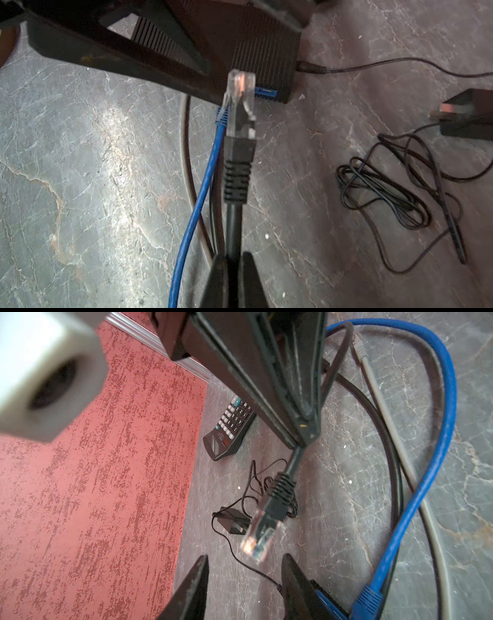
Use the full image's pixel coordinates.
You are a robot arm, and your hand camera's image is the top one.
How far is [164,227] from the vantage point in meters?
0.21

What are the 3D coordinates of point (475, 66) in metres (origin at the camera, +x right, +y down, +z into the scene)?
(0.200, -0.073, 0.235)

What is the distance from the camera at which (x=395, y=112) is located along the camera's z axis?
0.745 ft

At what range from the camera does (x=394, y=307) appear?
0.662 feet

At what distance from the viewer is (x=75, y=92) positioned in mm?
227

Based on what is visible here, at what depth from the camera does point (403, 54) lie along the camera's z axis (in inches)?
9.30

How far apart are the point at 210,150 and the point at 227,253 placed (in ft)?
0.43

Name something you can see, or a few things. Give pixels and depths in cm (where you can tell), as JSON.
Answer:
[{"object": "black switch", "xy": [246, 48], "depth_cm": 20.3}, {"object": "clear plug", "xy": [239, 105]}, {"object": "black cable", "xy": [232, 219]}]

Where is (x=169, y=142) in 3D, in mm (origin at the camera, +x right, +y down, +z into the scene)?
(-68, -10, 220)

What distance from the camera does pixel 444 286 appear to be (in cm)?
20.5

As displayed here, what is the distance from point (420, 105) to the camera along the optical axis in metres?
0.23

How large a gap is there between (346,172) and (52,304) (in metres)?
0.25

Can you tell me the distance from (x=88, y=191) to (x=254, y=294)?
0.19 metres

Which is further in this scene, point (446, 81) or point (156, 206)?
point (446, 81)

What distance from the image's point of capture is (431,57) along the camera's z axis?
236mm

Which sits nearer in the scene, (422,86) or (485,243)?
(485,243)

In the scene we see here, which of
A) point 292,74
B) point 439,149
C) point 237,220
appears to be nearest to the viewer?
point 237,220

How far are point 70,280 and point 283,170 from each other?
186 mm
